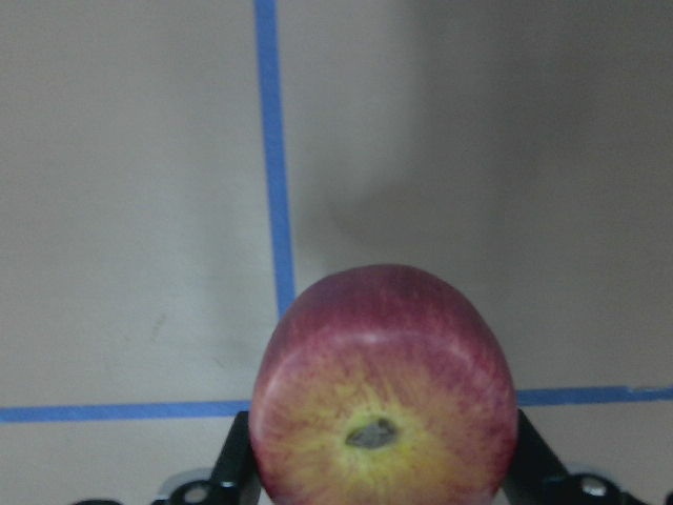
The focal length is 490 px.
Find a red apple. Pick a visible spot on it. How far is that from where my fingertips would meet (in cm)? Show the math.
Where the fingertips would meet: at (377, 429), depth: about 16.0 cm
Red apple: at (384, 405), depth: about 12.0 cm
Ahead = object depth - fingertip depth = 12.0 - 16.0 = -4.0 cm
Right of the fingertips: about -0.1 cm
Down from the fingertips: about -2.0 cm
Total distance = sqrt(ahead^2 + right^2 + down^2) = sqrt((-4.0)^2 + (-0.1)^2 + (-2.0)^2) = 4.5 cm
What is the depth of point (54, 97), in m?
0.23
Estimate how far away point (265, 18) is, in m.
0.22
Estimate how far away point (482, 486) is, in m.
0.12
